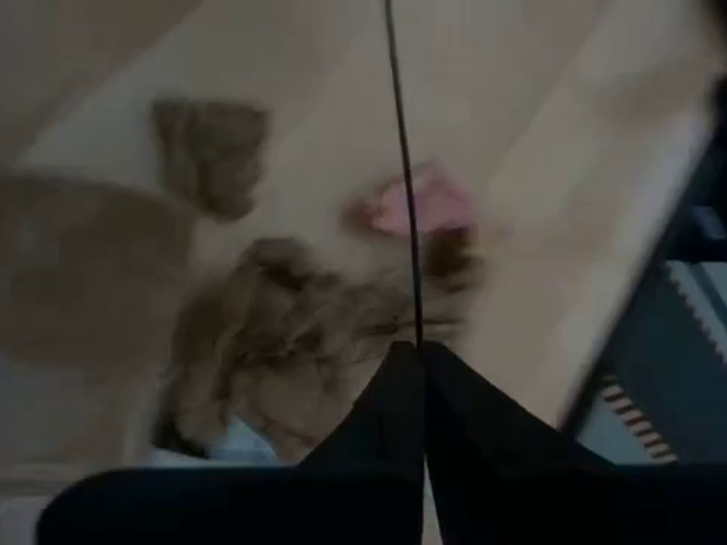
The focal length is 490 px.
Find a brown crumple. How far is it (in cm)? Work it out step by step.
Pixel: (211, 130)
Edge pixels: (201, 210), (212, 101)
Size in the image = √((212 − 201)² + (210 − 101)²) = 110 px
Real size ≈ 3.9 cm
Distance = focal length × real size ÷ size in the image = 490 × 3.9 ÷ 110 = 17.4 cm
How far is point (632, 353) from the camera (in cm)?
30.5
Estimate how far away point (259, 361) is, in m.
0.181
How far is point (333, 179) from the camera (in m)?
0.196
